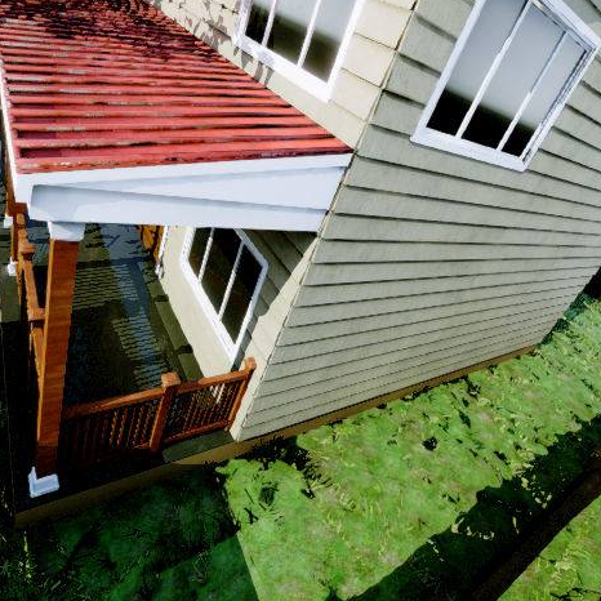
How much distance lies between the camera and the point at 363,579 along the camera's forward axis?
4570 millimetres

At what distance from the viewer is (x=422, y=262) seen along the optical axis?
4.53m

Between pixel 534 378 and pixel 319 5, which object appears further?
pixel 534 378

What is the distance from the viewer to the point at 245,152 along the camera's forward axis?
2.62 m

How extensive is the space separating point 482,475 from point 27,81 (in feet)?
23.1

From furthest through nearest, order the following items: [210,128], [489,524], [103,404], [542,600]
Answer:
[489,524] → [542,600] → [103,404] → [210,128]

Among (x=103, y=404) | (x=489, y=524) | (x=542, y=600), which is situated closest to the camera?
(x=103, y=404)

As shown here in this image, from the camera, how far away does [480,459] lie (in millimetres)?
6439

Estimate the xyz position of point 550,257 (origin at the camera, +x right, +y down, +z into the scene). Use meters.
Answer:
(4.14, -0.72, 6.43)

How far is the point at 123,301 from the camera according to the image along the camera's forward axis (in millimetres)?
6156

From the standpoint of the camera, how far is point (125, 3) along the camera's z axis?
6.07 meters

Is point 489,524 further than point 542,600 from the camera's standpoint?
Yes

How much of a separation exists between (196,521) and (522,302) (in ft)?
19.9

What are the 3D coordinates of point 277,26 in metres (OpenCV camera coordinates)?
(-0.21, -2.66, 3.80)

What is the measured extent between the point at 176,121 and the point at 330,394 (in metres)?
3.76

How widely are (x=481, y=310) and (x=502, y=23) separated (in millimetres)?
4292

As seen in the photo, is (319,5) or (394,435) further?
(394,435)

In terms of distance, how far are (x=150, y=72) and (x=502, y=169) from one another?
142 inches

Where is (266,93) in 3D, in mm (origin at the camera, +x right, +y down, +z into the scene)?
(-313, -1963, 3771)

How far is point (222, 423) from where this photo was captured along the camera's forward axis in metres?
4.88

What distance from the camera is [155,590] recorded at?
13.1 feet

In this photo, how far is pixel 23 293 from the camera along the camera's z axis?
16.6 ft

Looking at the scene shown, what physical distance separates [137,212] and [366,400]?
466 cm
